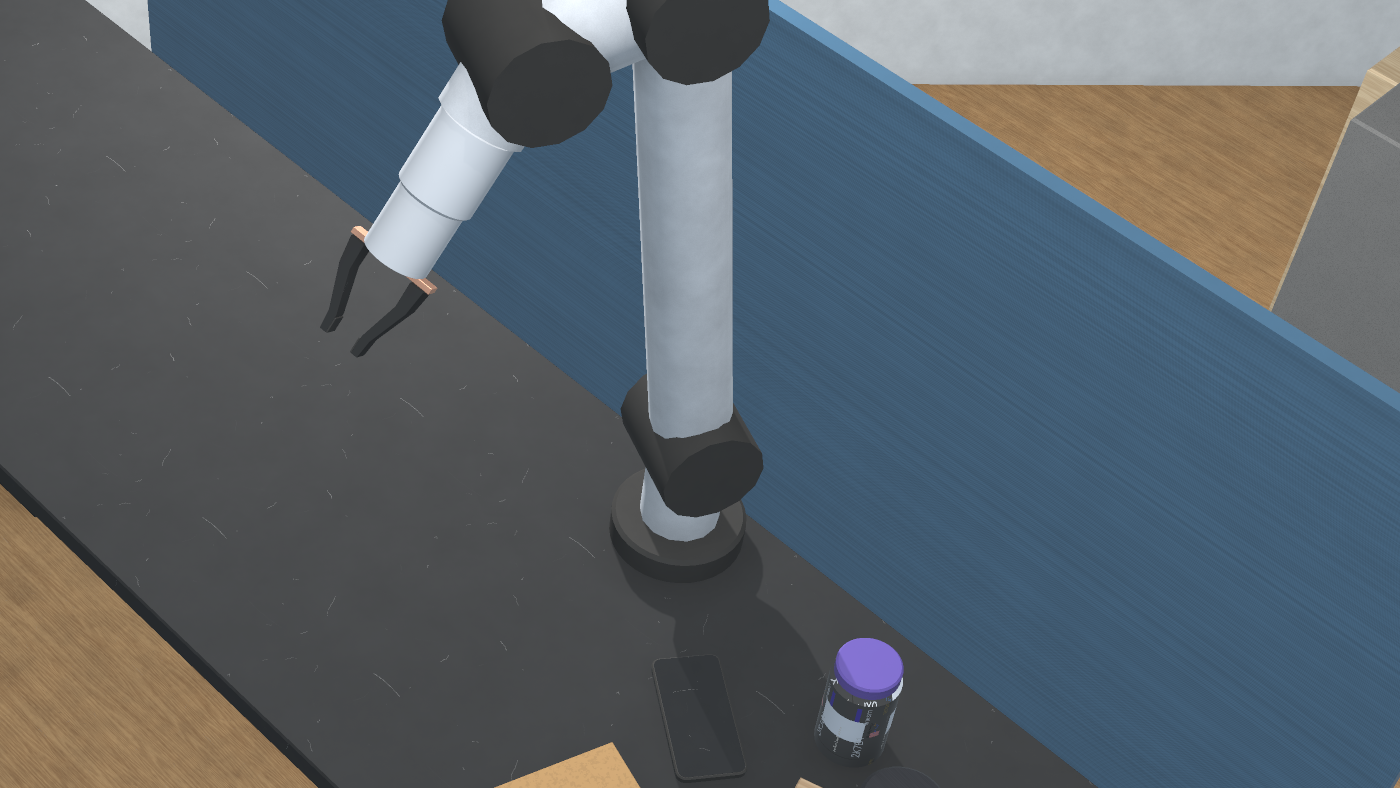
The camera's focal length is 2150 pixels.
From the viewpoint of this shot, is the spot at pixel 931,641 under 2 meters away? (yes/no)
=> No.
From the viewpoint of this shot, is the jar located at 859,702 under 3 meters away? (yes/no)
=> Yes.
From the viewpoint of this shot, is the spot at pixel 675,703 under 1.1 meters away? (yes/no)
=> No.
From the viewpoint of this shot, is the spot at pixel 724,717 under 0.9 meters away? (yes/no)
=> No.
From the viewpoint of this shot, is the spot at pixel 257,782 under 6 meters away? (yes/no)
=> Yes.
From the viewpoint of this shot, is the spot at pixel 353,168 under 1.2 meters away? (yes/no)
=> No.
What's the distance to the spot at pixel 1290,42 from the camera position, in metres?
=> In camera coordinates, the spot at pixel 1290,42 has a depth of 4.47 meters.
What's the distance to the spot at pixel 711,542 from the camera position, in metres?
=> In this image, the depth of the spot at pixel 711,542 is roughly 2.18 meters.
